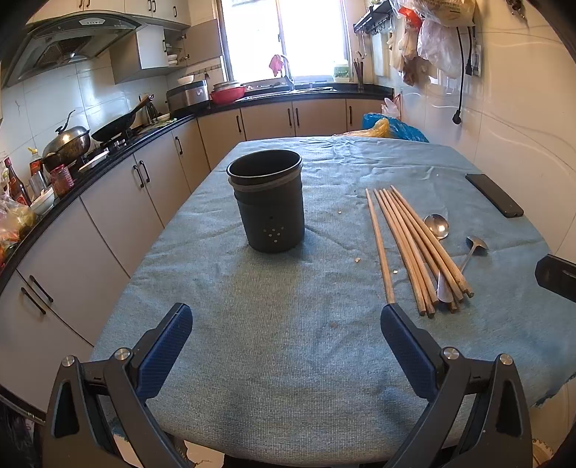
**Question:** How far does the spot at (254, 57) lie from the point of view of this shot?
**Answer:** 167.0 centimeters

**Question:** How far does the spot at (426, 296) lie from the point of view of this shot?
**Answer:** 19.0 centimeters

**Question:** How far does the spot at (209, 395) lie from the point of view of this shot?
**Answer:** 14.0 centimeters

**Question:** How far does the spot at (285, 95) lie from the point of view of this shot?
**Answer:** 135.5 centimeters

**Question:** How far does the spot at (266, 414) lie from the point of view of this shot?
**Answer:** 12.8 centimeters

